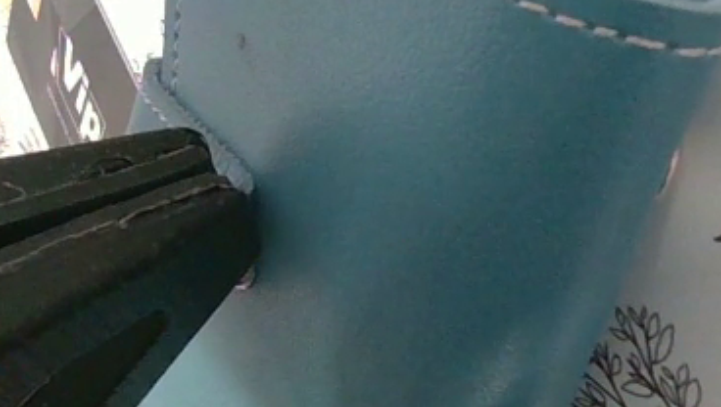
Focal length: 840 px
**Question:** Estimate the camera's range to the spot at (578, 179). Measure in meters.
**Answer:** 0.072 m

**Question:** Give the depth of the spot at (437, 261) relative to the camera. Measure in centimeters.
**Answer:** 8.3 cm

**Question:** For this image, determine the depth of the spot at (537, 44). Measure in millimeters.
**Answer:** 70 mm

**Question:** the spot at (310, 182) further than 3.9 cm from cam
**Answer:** Yes

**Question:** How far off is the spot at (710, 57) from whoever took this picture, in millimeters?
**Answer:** 68 mm

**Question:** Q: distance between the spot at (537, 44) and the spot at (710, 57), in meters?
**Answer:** 0.014 m

